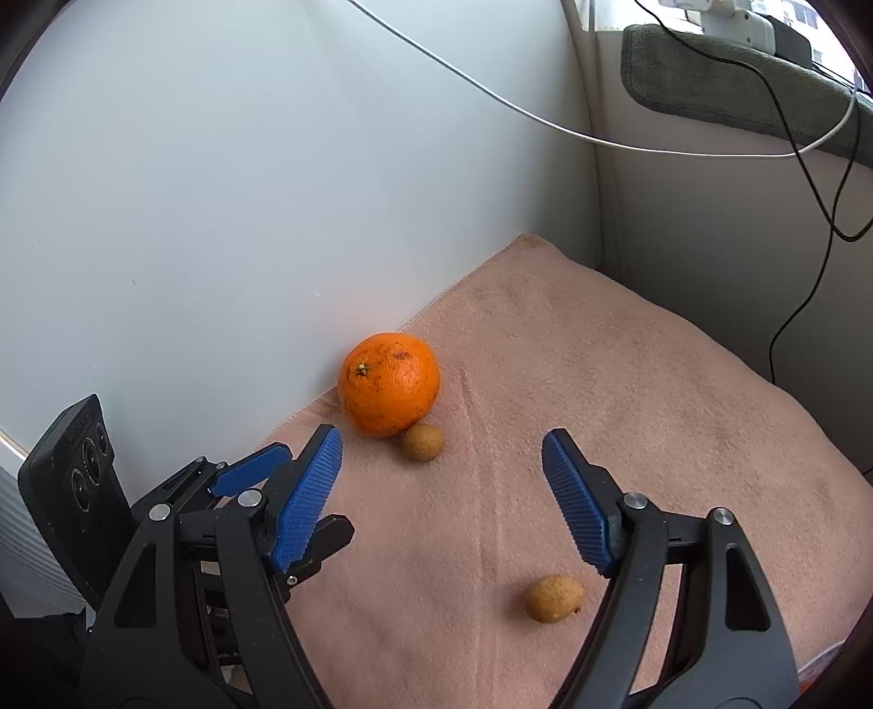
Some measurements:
<question>What's the actual width across the orange located at <389, 377>? Answer in a sentence.</question>
<answer>The orange located at <389, 377> is approximately 7.0 cm in width.</answer>
<question>Depth reading at the small brown fruit located at <556, 596>? Answer in a sentence.</question>
<answer>Relative to the camera, the small brown fruit located at <556, 596> sits at a depth of 12.0 cm.</answer>
<question>how far apart the orange located at <389, 377> and the pink towel located at <413, 616>
Answer in a sentence.</question>
<answer>Between the orange located at <389, 377> and the pink towel located at <413, 616>, the distance is 15.0 cm.</answer>
